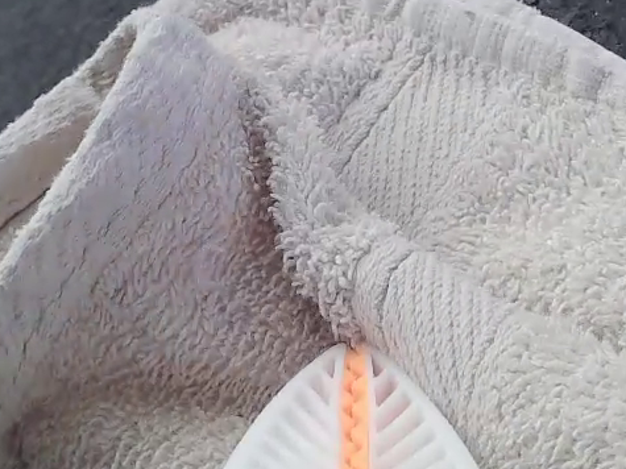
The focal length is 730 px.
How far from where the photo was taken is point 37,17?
0.25 metres

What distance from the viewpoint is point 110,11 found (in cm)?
21.9

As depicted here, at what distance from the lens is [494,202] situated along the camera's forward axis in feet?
0.41

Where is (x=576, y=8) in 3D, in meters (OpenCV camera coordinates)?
(0.054, -0.047, 0.136)

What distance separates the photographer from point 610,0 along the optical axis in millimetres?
132

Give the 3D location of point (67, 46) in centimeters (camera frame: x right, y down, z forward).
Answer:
(-8.3, -6.3, 22.4)

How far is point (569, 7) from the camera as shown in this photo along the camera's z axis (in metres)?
0.14

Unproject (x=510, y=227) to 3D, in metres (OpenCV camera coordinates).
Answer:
(0.034, -0.001, 0.122)

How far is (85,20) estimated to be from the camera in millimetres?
226

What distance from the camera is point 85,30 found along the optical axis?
0.22 meters

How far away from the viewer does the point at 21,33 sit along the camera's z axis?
24.9 centimetres

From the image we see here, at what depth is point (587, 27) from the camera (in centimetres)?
13.3
